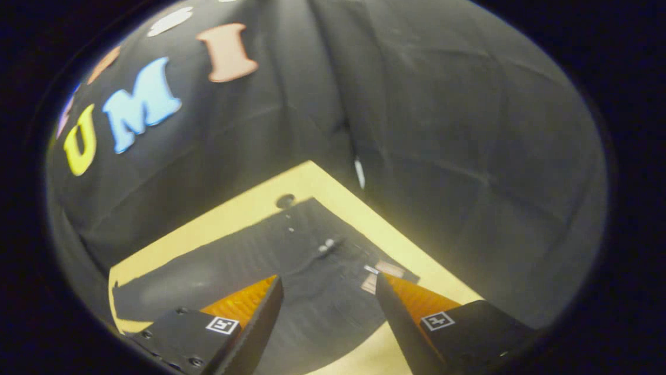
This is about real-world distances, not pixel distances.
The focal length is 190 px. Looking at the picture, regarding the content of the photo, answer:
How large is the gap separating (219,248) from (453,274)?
787 mm

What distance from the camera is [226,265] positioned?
30.6 cm

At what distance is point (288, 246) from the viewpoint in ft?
1.080

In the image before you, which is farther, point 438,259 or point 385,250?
point 438,259

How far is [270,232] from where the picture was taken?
14.56 inches

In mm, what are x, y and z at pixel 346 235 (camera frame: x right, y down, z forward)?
(24, 96, 320)

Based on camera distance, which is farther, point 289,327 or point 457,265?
point 457,265

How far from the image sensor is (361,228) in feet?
1.184

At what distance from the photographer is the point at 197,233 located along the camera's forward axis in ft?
1.341

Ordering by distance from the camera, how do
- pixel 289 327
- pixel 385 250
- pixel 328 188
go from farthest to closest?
1. pixel 328 188
2. pixel 385 250
3. pixel 289 327

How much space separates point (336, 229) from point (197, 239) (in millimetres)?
374

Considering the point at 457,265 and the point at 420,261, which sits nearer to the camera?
the point at 420,261

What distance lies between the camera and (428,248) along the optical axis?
633 millimetres

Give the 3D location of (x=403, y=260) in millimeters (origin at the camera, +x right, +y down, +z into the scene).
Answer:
(120, 138, 280)

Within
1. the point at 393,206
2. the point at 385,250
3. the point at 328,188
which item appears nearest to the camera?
the point at 385,250

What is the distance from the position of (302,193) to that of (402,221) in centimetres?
45.7

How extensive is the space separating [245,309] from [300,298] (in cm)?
19.7

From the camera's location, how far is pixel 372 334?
6.96 inches

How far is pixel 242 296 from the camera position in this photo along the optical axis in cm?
9.2

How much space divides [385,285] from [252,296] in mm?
96

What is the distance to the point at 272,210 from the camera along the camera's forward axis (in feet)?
1.432

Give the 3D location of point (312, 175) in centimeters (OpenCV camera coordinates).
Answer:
(-6.0, -4.0, 56.0)

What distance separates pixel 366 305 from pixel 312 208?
25.4cm
